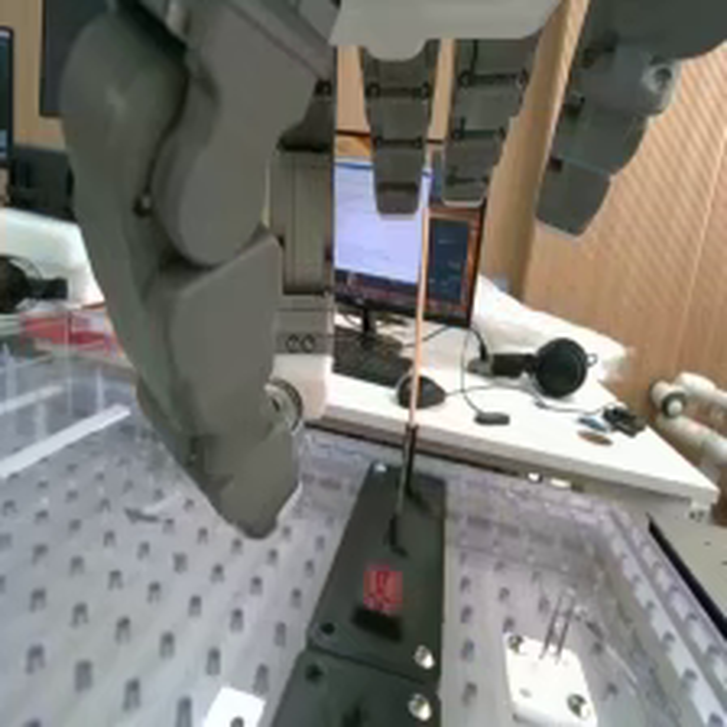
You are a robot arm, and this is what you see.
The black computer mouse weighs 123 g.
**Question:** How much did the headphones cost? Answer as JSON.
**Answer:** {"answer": "can't tell from the photo"}

**Question:** Depth ordering question: point (121,462) in front of the small white square block at (540,692) relative to the camera?
**Answer:** No.

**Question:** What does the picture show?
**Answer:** A grey robotic hand hangs over a clear perforated surface with a black plate on it, with a white desk holding a screen, a mouse and headphones behind.

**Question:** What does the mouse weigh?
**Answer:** 123 g

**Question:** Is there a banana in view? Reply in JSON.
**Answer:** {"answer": "no"}

